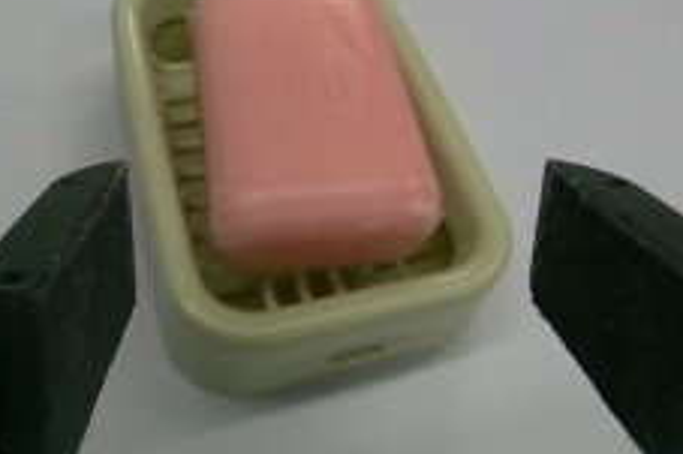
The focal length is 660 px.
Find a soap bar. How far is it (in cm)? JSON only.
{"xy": [323, 193], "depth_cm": 14.8}
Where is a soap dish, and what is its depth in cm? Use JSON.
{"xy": [266, 329], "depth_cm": 14.0}
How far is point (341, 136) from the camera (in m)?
0.16
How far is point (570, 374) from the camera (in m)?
0.17
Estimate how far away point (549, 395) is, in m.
0.17
